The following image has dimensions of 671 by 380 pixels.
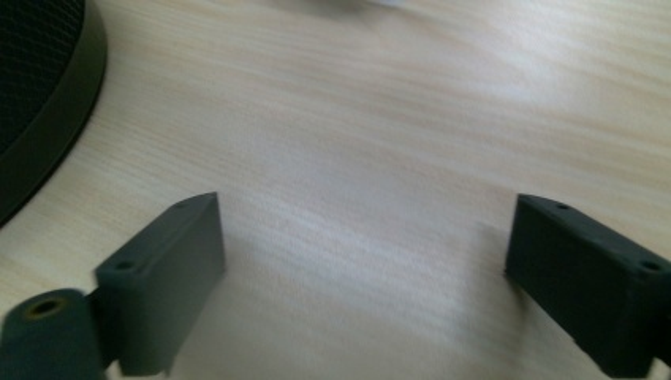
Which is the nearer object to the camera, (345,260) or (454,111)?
(345,260)

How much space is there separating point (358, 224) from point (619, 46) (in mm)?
136

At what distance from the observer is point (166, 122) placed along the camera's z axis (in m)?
0.124

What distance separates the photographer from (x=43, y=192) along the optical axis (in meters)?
0.111

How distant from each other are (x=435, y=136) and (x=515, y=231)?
0.154ft

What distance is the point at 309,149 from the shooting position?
0.392 ft

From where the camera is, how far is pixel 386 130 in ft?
0.403

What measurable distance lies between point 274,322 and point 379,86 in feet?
0.299

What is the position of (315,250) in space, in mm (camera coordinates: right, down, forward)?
(-6, 19, 104)

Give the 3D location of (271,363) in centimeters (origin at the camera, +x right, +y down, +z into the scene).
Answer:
(-1.7, 4.6, 9.0)

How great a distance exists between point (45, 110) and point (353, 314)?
0.112 m

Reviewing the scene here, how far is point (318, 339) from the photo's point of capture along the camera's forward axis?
0.305 feet

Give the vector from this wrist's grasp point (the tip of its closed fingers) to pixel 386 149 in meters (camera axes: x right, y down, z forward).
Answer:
(0.009, -0.020, 0.007)

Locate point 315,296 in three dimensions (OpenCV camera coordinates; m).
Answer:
(-0.005, 0.031, 0.098)

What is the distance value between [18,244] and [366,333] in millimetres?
108

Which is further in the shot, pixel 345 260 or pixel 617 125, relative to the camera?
pixel 617 125

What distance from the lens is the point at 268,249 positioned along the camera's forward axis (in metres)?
0.104

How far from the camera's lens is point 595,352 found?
2.52 inches

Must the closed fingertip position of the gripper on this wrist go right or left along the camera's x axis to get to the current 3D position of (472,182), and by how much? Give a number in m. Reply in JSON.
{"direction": "right", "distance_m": 0.037}

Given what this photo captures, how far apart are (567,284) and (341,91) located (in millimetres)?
94

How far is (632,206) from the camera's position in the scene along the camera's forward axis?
0.111 metres

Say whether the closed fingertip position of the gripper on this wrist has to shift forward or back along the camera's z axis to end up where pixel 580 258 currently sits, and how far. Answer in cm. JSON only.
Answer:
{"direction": "back", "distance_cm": 4.5}

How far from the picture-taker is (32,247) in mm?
103

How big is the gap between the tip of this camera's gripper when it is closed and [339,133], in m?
0.029
